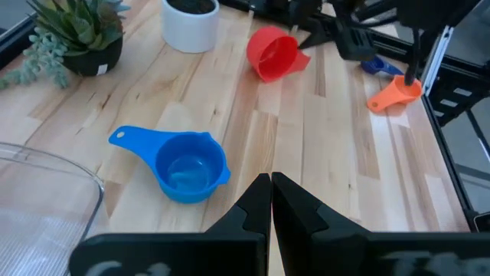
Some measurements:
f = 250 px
- How deep is the blue cup seen at 182,156 relative to the fingertips, in the gripper's pointing direction?
- 19 cm
- Where's the red cup seen at 274,56 relative to you, gripper frame, all three ways?
- right by 4 cm, up by 5 cm and forward by 39 cm
- Please say if the blue cup seen at 182,156 is on the left or right of the tool.
- left
